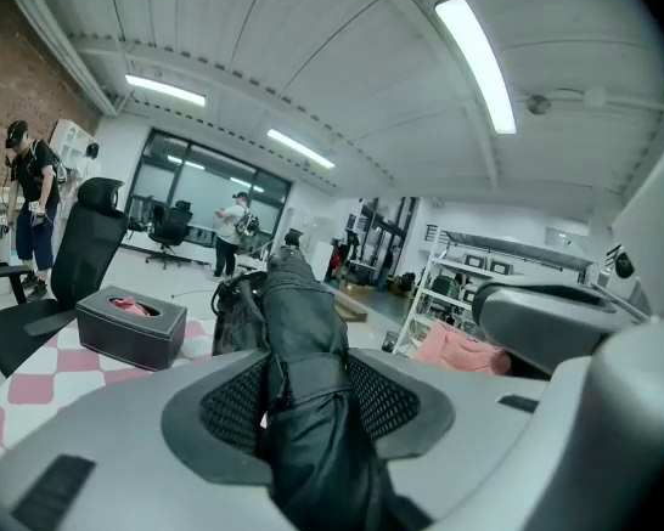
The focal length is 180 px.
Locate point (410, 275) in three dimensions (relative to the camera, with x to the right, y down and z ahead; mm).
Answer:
(3167, 403, 7255)

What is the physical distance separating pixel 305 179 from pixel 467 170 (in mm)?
3627

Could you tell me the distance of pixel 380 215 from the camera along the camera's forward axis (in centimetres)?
681.6

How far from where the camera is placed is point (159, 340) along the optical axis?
0.224 m

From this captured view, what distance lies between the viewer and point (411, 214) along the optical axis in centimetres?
791.8

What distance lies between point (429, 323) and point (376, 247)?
5028 mm

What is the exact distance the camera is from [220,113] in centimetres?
233.4

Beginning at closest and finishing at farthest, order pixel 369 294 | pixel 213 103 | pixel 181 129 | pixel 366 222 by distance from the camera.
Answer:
pixel 213 103 < pixel 181 129 < pixel 369 294 < pixel 366 222

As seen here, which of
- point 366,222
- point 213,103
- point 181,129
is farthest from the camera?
point 366,222

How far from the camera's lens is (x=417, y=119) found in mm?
1790

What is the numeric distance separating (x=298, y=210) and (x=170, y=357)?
4.344 meters

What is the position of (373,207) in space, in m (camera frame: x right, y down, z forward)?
(1.577, -2.145, 6.604)

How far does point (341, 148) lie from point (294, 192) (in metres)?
2.120

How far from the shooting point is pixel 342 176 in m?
4.224

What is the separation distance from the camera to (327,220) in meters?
4.819

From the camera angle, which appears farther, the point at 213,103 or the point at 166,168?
the point at 166,168

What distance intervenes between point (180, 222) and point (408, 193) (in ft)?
14.817

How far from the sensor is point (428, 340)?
1.176m

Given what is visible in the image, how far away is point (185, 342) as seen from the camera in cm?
34.7

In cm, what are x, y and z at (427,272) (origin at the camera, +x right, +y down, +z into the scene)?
(126.8, 10.2, 234.6)

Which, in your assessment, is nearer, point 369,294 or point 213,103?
point 213,103

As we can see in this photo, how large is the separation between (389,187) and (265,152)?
294.5 cm

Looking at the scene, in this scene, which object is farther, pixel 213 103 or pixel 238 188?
pixel 238 188
